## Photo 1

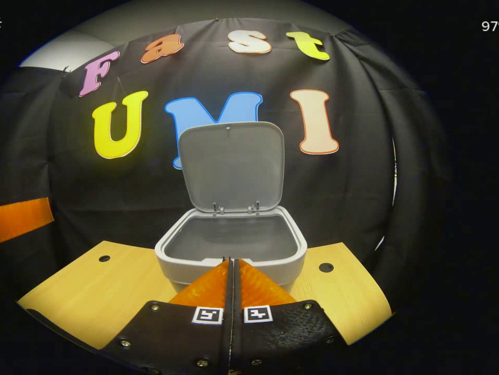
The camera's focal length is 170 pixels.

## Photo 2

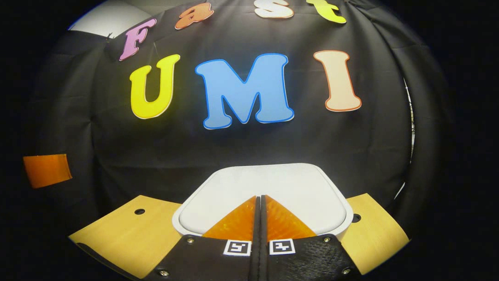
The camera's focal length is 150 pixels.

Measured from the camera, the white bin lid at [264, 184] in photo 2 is 218 millimeters away.
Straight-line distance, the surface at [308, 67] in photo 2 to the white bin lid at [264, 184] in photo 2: 494 millimeters.
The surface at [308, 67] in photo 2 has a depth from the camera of 457 millimeters.
